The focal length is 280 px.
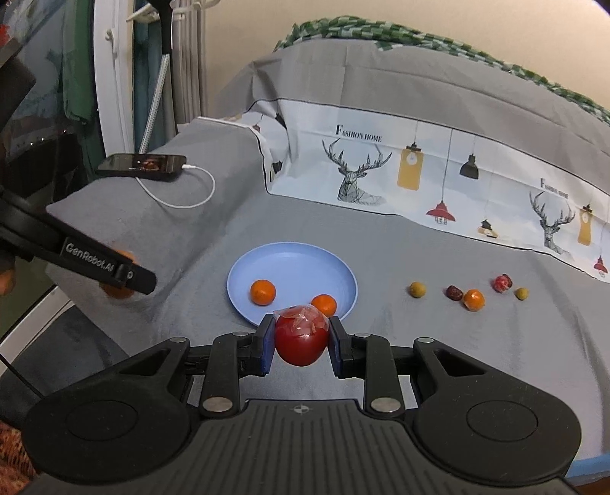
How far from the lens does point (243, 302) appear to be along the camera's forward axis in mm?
415

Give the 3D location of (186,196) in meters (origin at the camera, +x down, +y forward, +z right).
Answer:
(-0.096, 0.431, -0.190)

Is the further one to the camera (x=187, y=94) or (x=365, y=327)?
(x=187, y=94)

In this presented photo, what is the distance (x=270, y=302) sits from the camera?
1.357ft

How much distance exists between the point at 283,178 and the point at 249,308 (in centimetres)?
45.3

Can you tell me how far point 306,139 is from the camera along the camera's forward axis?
2.429 feet

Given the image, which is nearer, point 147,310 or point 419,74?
point 147,310

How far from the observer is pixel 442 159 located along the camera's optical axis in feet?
2.206

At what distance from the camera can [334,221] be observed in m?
0.631

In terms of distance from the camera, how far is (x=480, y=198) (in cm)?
66.2

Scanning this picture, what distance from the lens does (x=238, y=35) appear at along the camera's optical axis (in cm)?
83.7

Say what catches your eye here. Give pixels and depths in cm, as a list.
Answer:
- red apple (300,341): 12.1 cm

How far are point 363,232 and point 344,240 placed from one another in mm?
56

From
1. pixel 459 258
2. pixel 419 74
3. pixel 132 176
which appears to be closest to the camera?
pixel 132 176

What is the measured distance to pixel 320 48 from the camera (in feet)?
2.215

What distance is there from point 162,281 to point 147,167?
0.627ft

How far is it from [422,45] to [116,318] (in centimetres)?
95.5

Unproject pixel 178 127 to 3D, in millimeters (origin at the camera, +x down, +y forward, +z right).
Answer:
(-444, 849, -431)
